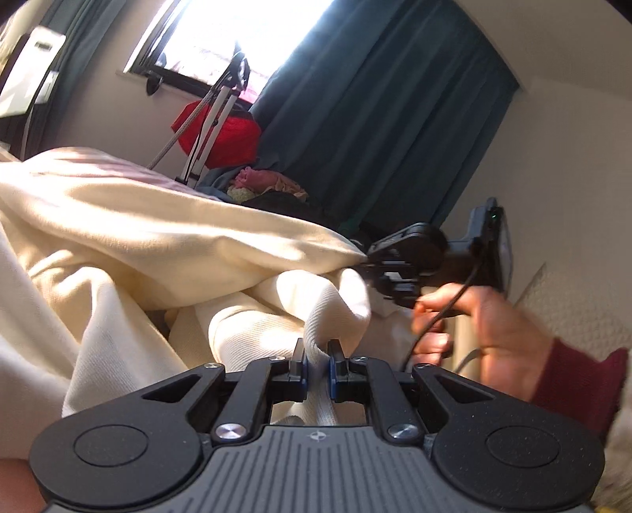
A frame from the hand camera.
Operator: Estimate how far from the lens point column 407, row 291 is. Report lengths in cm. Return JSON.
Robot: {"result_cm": 29.7}
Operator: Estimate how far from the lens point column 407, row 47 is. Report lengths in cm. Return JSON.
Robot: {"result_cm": 136.2}
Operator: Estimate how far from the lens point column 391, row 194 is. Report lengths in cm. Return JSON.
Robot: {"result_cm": 189.9}
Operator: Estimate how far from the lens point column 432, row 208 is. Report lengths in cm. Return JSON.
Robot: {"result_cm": 208.7}
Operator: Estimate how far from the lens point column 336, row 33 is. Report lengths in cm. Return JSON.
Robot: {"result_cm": 122.1}
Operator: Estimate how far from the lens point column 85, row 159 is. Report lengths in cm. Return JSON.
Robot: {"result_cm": 37.9}
